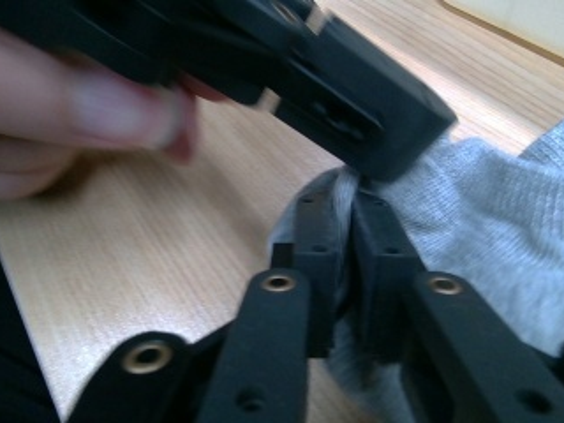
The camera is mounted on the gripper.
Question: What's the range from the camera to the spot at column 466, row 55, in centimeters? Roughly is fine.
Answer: 17 centimeters

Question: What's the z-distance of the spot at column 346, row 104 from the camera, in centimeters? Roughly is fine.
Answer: 8 centimeters

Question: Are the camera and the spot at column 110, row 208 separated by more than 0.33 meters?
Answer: No

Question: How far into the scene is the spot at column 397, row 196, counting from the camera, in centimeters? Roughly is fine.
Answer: 10 centimeters

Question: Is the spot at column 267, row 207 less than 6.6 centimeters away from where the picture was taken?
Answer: No

